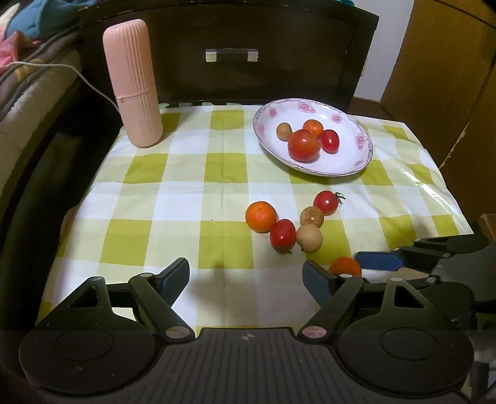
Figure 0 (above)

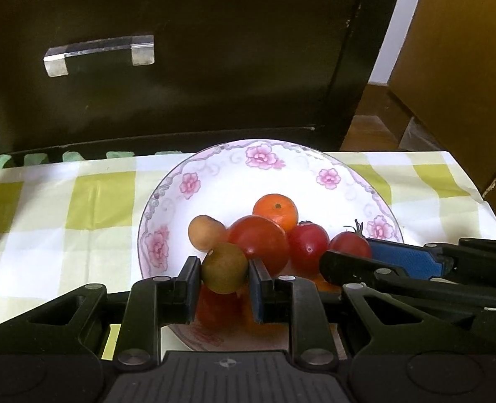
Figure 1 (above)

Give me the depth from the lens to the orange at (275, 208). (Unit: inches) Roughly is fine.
~8 inches
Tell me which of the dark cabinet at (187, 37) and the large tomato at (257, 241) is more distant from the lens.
the dark cabinet
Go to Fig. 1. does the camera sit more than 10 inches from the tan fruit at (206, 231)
no
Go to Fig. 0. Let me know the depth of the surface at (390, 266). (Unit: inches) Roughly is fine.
~7 inches
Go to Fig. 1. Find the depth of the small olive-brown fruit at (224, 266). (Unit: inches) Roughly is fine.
~6 inches
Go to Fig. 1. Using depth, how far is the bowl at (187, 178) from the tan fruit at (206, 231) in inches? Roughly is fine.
~2 inches
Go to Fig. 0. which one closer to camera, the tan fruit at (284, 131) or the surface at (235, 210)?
the surface at (235, 210)
